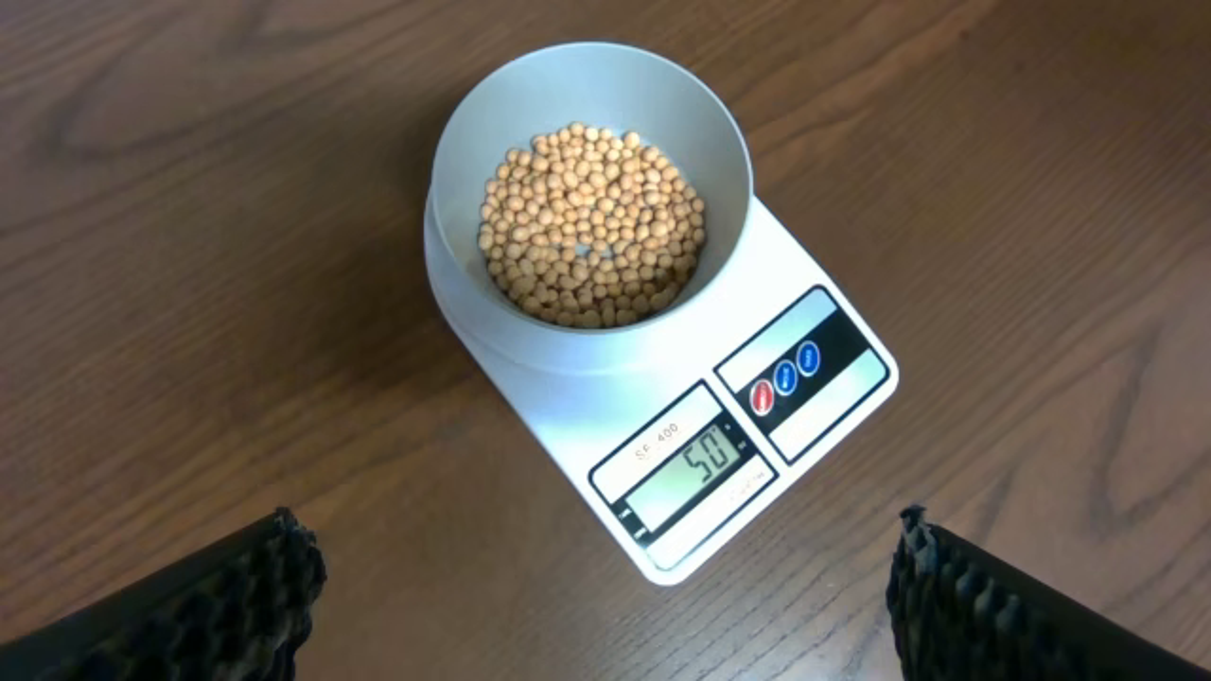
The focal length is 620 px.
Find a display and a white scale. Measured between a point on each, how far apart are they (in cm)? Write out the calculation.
Display: pixel (708, 456), depth: about 27.1 cm
White scale: pixel (684, 413), depth: about 27.2 cm
Gap across the image: about 2.2 cm
Depth gap = 27.2 - 27.1 = 0.1 cm
Straight-line distance = sqrt(gap across the image^2 + depth gap^2) = sqrt(2.2^2 + 0.1^2) = 2.2 cm
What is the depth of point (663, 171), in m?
0.27
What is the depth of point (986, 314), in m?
0.31
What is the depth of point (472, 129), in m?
0.24
